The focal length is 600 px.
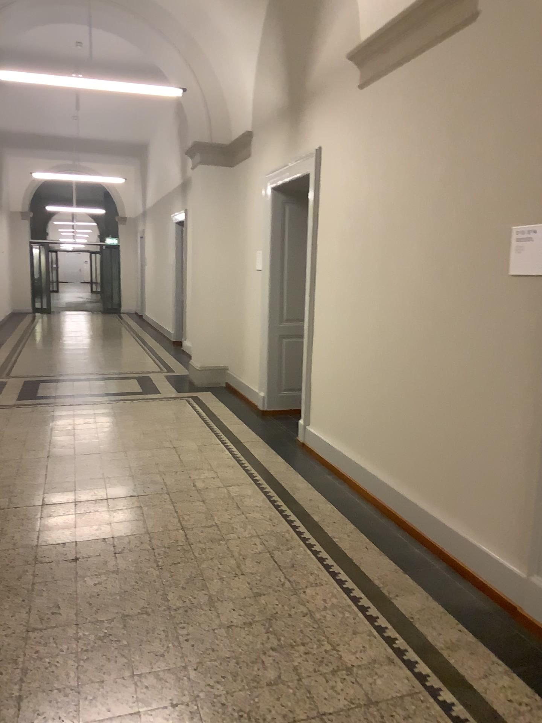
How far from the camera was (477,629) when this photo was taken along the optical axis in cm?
259

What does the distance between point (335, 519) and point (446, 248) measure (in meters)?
1.75

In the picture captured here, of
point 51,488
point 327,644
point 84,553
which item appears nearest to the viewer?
point 327,644

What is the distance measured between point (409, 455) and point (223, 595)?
4.80 ft

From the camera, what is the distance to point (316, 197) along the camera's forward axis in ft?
16.2

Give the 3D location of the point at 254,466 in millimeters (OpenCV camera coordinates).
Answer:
(-124, 880, 4680)

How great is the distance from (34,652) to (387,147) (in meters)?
3.37

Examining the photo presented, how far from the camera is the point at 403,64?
3662mm

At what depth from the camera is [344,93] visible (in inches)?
177

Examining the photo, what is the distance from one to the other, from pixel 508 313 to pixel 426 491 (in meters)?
1.22

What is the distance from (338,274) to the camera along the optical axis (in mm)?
4598

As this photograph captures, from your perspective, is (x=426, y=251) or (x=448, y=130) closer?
(x=448, y=130)

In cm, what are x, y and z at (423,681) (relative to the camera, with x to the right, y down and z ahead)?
(58, 124, 226)

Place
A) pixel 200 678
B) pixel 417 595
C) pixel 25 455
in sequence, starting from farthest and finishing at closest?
1. pixel 25 455
2. pixel 417 595
3. pixel 200 678

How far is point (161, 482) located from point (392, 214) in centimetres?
241

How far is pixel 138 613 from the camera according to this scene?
2.65 meters

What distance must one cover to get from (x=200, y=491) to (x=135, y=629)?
1.59 metres

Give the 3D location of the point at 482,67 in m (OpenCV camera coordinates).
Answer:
(1.05, -1.40, 2.94)

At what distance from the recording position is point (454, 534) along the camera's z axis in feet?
10.4

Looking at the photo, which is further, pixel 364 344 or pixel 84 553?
pixel 364 344

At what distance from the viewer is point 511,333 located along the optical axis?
2.77 meters

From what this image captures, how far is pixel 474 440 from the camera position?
304cm
